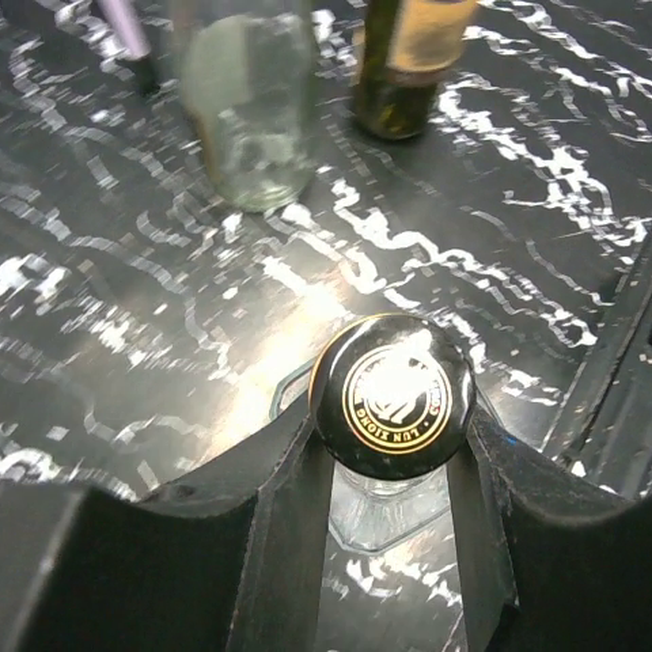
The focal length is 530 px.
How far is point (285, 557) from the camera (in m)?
0.082
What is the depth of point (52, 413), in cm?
34.2
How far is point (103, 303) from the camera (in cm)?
36.6
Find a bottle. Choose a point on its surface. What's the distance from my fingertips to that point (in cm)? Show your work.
Where the fingertips would meet: pixel (390, 395), depth: about 14.9 cm
Bottle: pixel (409, 41), depth: about 33.5 cm
Forward = object depth - fingertip depth = 33.5 - 14.9 = 18.6 cm
Right of the fingertips: about 1.0 cm
Down from the fingertips: about -20.1 cm
Straight-line distance = sqrt(forward^2 + right^2 + down^2) = sqrt(18.6^2 + 1.0^2 + (-20.1)^2) = 27.4 cm
